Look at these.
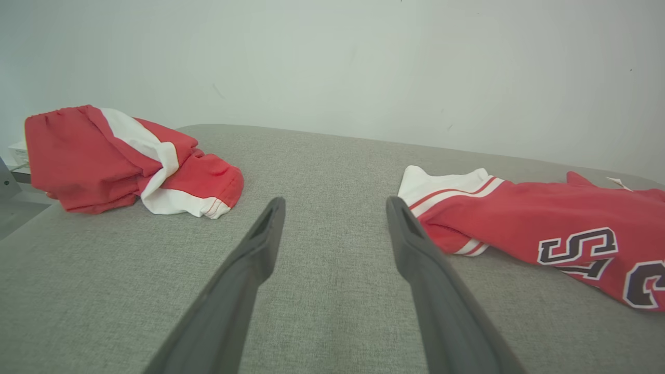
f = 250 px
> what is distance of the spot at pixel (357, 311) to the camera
7.7 in
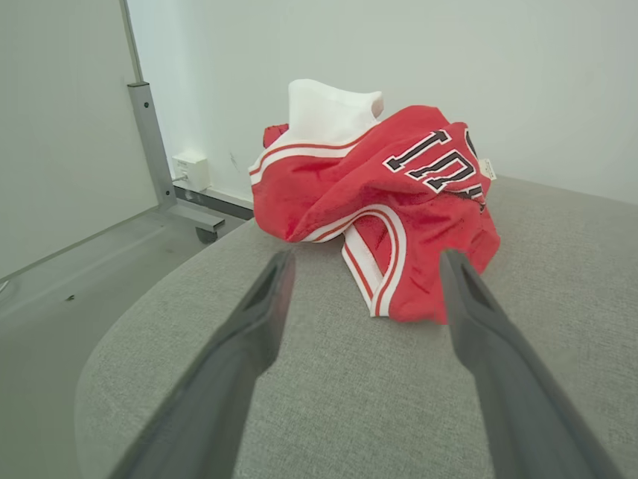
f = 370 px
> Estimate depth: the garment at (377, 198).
11.0 in
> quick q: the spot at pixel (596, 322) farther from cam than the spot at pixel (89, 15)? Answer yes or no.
No
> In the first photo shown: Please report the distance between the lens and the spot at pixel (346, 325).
7.4 in
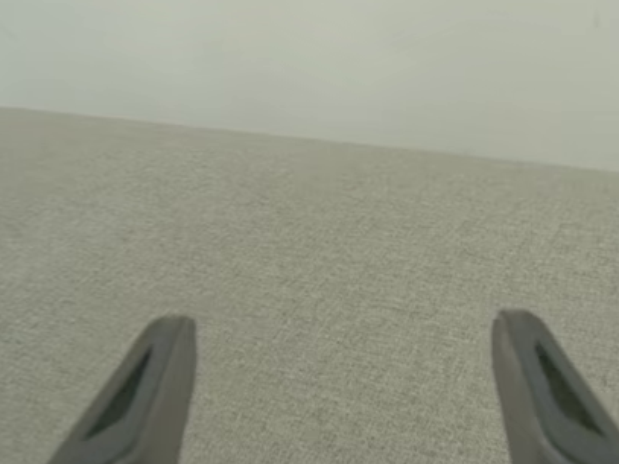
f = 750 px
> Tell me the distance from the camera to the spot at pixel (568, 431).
3.2 in
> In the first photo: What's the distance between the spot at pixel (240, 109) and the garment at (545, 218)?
25.6 in
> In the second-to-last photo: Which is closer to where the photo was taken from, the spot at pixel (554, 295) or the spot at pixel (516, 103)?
The spot at pixel (554, 295)
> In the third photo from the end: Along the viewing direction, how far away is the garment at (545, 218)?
9.4 in
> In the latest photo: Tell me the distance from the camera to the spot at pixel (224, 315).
10.7 in
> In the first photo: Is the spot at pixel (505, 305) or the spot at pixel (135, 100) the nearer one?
The spot at pixel (505, 305)
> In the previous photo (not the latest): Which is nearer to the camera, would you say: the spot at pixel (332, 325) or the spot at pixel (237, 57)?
The spot at pixel (332, 325)
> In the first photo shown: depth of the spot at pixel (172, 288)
7.8 in
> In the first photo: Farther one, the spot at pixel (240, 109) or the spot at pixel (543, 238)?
The spot at pixel (240, 109)
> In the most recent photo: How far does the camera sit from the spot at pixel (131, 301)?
11.3 in
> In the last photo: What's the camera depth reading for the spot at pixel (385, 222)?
12.9 in
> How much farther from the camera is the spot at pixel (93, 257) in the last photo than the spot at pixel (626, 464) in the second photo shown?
5.9 in
